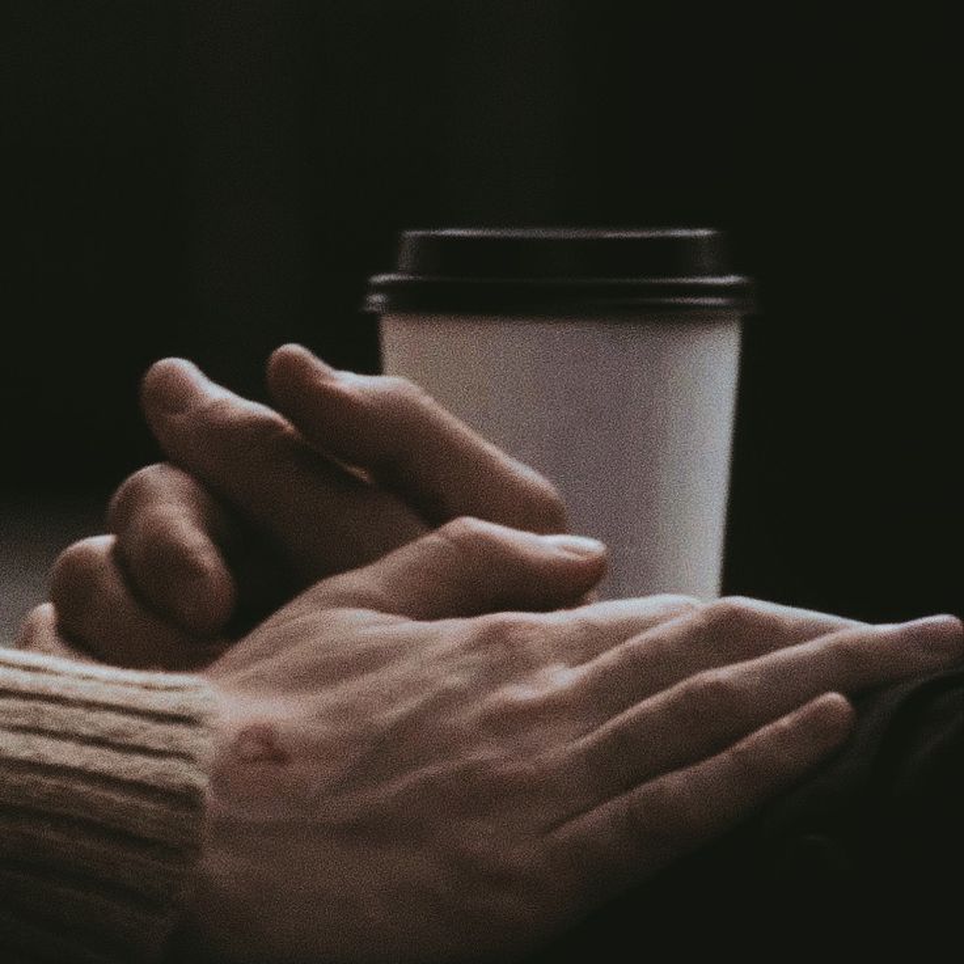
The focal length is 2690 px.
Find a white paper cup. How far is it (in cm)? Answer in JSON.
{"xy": [588, 376], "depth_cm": 64.4}
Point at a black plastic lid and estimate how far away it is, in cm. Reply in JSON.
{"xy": [561, 273], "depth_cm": 63.7}
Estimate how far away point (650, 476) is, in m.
0.651
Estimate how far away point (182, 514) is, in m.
0.529
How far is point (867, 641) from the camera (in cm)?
43.9
